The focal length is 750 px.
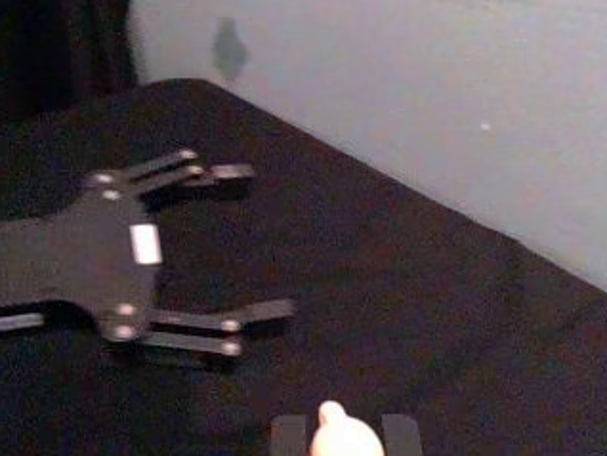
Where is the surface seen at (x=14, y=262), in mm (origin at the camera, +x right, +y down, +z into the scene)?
(-117, 14, 305)

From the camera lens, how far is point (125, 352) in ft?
0.974

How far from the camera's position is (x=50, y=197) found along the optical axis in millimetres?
616

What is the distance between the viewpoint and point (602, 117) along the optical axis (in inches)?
17.39

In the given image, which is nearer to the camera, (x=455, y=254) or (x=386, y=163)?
(x=455, y=254)

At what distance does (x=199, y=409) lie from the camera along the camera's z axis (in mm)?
414

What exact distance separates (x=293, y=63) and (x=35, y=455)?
410 millimetres

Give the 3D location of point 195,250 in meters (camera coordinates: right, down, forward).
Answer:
(-0.077, 0.016, 0.542)

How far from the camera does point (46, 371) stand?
0.444m

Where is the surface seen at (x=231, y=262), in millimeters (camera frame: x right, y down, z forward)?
(-50, 24, 528)

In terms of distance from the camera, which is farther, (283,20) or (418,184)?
(283,20)

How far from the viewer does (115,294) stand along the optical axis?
11.86 inches

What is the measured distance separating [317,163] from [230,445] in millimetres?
304

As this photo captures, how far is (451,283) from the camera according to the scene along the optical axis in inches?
19.34

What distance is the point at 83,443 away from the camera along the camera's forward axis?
397mm

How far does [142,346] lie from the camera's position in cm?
29.6

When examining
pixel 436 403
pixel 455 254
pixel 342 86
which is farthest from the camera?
pixel 342 86

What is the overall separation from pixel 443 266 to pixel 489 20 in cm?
16.5

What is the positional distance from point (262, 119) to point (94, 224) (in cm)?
41.3

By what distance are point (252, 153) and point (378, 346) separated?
26.9 centimetres

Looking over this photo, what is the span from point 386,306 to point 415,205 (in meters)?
0.124

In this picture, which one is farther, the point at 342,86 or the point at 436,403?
the point at 342,86

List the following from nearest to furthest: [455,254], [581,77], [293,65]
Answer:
[581,77] < [455,254] < [293,65]
